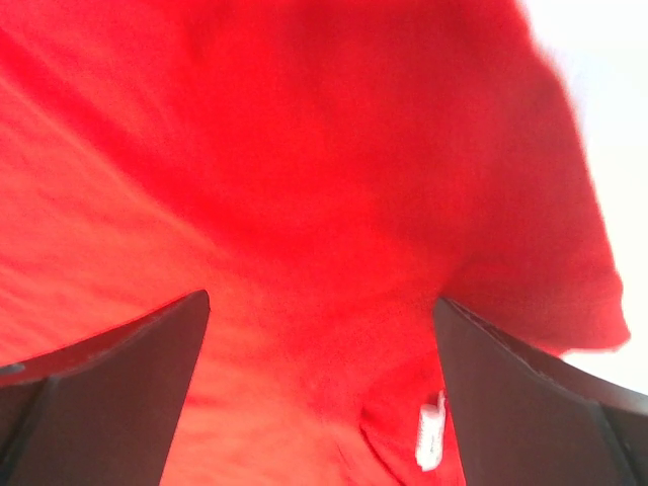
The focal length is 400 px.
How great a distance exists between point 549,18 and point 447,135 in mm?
36

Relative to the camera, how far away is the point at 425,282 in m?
0.149

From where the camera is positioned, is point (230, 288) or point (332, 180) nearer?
point (332, 180)

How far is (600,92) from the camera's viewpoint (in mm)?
99

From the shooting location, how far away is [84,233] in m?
0.200

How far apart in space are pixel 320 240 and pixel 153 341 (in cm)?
7.4

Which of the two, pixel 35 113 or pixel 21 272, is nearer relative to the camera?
pixel 35 113

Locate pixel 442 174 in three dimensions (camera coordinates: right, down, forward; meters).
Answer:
(0.037, -0.023, 0.125)

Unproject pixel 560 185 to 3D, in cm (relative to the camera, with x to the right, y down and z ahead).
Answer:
(6.9, -1.8, 11.4)

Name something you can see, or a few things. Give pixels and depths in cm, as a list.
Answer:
- small white tag (431, 433): 17.5 cm

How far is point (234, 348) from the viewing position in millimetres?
212

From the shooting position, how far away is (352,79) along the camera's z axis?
11.8 cm

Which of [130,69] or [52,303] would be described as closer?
[130,69]

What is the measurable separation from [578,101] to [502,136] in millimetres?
20

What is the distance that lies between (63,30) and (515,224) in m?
0.172

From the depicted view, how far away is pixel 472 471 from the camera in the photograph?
0.113 meters

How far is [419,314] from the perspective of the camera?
0.157 meters

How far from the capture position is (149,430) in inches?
3.90
